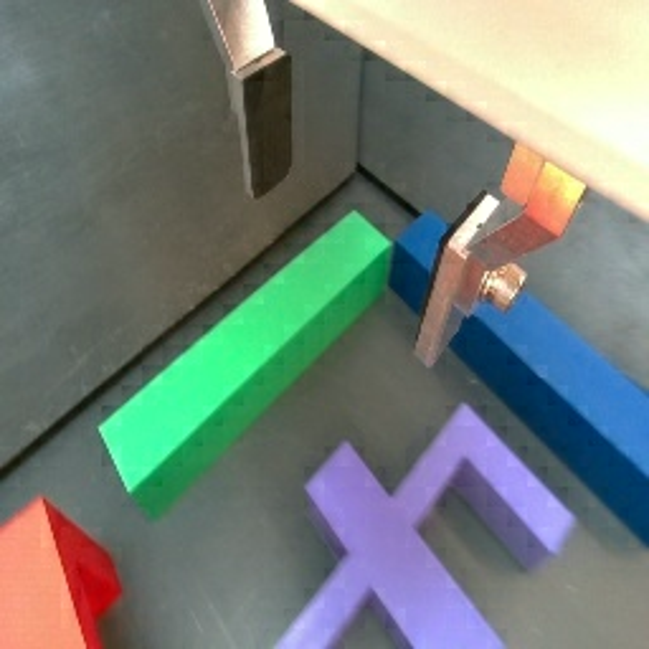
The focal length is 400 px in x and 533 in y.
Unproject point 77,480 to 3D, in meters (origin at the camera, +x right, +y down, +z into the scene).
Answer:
(-0.144, 0.069, 0.237)

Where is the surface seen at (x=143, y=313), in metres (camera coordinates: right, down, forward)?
(-0.118, -0.007, 0.270)

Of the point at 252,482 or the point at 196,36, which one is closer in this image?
the point at 252,482

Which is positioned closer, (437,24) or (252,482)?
(437,24)

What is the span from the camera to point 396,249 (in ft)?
0.930

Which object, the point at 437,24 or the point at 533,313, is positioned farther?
the point at 533,313

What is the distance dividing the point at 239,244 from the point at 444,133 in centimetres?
17.8

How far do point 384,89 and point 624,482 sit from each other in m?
0.278

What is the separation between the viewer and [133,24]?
258 millimetres

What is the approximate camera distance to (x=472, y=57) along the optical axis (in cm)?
6.3

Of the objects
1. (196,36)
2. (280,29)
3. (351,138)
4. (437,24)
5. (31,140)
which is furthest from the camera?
(351,138)

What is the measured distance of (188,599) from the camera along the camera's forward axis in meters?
0.207

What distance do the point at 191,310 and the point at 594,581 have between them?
28.1cm

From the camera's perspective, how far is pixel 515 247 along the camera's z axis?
105mm

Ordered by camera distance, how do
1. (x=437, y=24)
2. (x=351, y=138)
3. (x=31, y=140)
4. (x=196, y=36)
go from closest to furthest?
(x=437, y=24) < (x=31, y=140) < (x=196, y=36) < (x=351, y=138)

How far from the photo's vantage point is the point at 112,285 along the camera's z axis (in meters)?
0.259

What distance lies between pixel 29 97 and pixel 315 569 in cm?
26.1

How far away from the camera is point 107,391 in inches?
10.43

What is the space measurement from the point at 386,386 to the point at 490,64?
214 millimetres

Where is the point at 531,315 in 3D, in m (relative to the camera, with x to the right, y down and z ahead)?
(0.134, -0.006, 0.247)

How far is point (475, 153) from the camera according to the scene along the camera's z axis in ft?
1.011

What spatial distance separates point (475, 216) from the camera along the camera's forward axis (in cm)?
11.5

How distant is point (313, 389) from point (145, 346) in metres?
0.117
